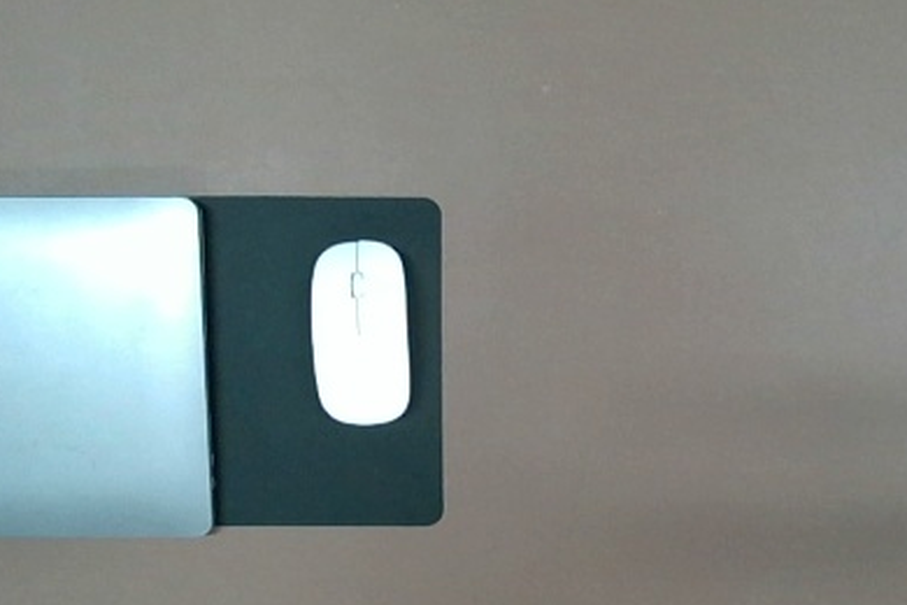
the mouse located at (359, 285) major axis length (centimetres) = 11.4
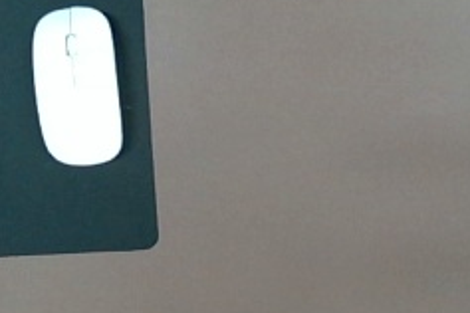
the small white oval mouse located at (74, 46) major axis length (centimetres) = 11.2
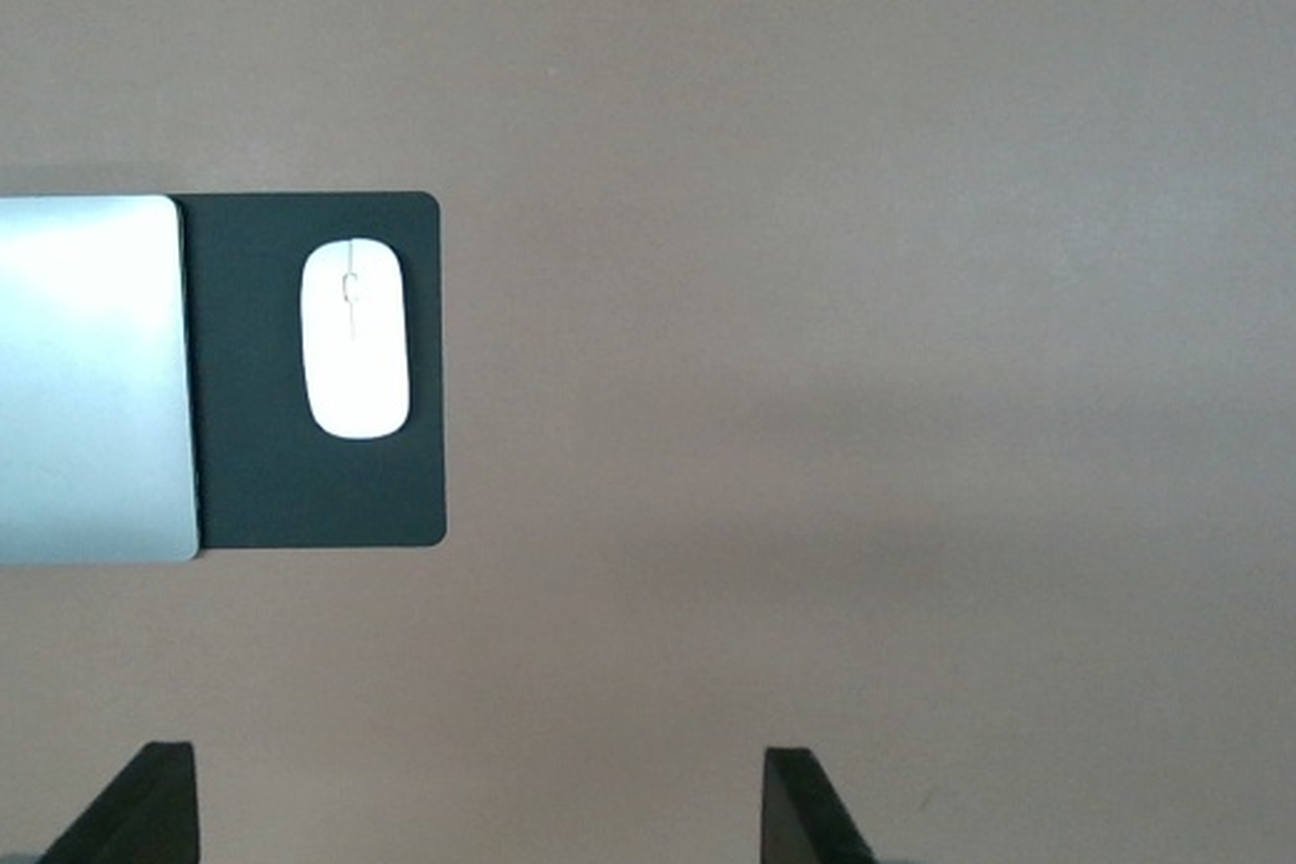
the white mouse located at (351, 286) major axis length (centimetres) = 11.4
